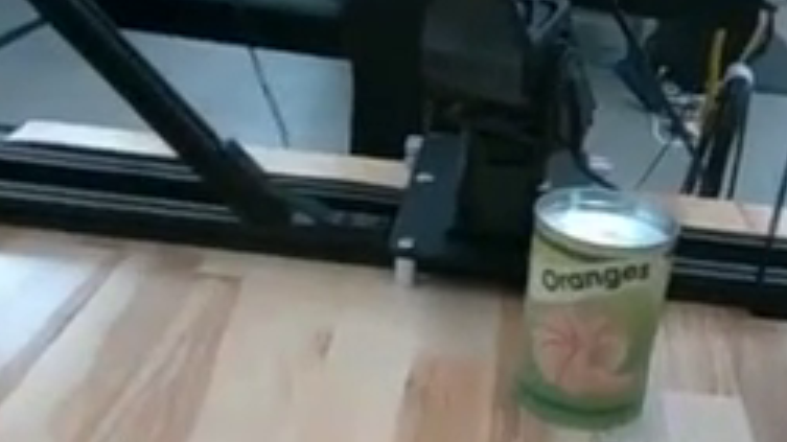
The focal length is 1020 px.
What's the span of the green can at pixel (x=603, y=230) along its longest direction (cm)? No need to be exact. 11 cm
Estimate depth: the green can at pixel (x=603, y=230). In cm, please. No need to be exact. 46 cm
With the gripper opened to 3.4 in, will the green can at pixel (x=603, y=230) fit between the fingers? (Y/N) Y
